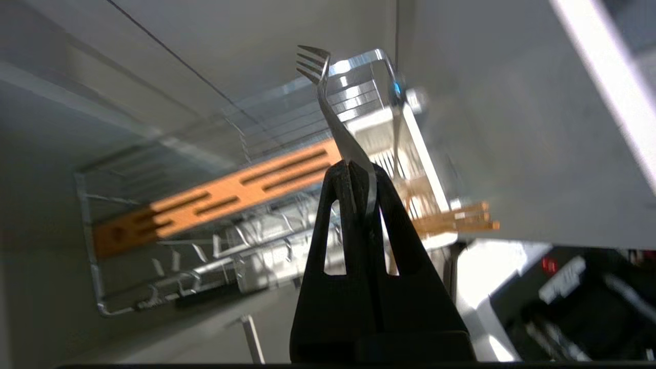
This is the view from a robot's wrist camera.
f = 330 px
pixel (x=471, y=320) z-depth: 0.633 meters
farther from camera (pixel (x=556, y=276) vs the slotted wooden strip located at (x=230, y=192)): pixel (x=556, y=276)
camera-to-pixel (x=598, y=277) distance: 0.620 meters
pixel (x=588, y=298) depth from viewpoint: 0.623 meters
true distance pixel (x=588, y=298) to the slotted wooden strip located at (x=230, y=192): 0.680 meters
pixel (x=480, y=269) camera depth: 0.633 meters
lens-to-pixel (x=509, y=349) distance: 0.617 meters
